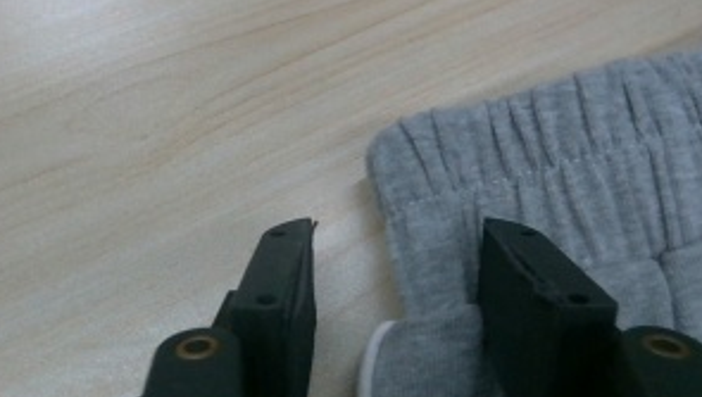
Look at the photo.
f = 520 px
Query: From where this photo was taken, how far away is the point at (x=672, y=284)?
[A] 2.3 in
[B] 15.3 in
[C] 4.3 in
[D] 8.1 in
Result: [C]
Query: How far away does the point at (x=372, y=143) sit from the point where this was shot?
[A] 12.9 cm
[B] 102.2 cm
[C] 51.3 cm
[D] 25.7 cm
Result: [A]
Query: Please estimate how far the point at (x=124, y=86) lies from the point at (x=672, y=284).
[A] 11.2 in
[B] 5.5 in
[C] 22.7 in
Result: [B]
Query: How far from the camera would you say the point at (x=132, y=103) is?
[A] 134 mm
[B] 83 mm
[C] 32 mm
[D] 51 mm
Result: [A]
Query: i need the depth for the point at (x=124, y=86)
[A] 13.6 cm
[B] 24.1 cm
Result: [A]
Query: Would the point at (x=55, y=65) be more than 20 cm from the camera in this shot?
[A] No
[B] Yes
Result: [A]
